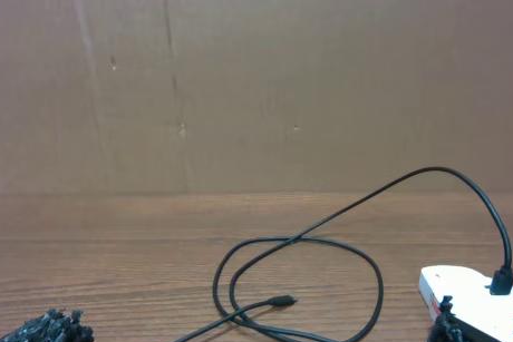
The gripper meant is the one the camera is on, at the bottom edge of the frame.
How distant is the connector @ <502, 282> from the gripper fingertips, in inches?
Measured from the fingertips, the connector @ <502, 282> is 10.7 in away.
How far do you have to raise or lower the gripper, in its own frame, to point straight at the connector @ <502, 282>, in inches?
In the gripper's frame, the vertical correction needed to align with the connector @ <502, 282> is 4.2 in down.
